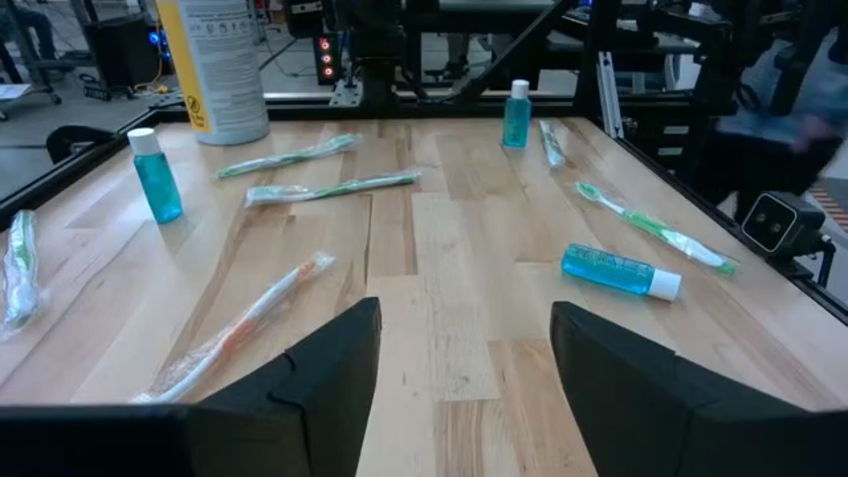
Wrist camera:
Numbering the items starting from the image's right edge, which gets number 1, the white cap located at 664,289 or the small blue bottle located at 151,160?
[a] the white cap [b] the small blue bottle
a
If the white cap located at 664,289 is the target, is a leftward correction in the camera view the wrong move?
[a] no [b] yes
b
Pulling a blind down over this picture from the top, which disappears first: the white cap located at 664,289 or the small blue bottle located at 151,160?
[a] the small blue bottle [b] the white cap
a
